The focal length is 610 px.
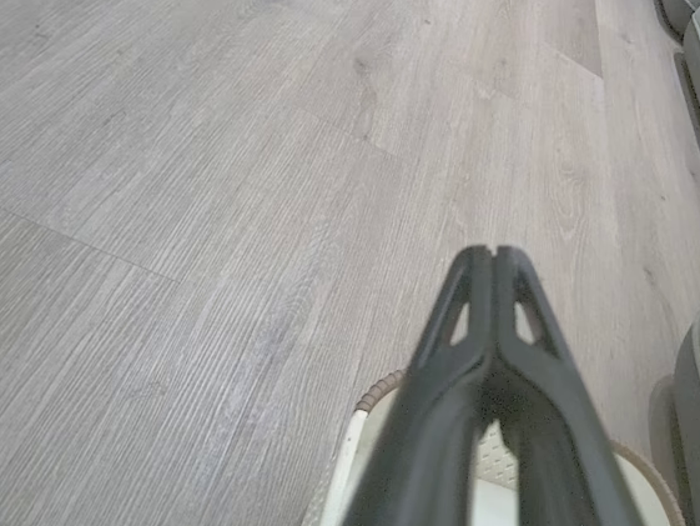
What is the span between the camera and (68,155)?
651mm

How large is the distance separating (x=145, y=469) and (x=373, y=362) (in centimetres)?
21.4

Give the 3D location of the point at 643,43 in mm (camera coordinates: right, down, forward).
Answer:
(779, -596, 1489)

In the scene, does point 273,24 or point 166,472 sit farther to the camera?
point 273,24

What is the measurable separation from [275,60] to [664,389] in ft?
2.238

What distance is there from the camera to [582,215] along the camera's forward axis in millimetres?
917

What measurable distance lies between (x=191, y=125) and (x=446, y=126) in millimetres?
364

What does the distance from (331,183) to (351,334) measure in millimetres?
200

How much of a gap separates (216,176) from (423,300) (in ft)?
0.853

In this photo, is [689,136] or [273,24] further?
[689,136]

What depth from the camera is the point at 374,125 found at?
0.850 meters

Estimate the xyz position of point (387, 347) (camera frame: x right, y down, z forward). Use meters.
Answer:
(0.039, 0.086, 0.653)

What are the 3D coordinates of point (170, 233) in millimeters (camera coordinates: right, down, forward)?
(-166, -31, 642)

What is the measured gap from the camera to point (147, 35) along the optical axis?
0.784 m

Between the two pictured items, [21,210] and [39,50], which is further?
[39,50]

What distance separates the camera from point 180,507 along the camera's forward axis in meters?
0.515

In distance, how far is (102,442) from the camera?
1.714 feet

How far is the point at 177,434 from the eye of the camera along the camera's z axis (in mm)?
543

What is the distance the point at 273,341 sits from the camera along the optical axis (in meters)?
0.618

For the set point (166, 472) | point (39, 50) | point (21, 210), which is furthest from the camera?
point (39, 50)

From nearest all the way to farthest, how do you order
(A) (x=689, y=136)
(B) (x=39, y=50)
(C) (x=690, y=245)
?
(B) (x=39, y=50), (C) (x=690, y=245), (A) (x=689, y=136)

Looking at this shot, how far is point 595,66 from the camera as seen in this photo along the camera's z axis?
1.262 meters

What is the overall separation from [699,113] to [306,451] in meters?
1.330
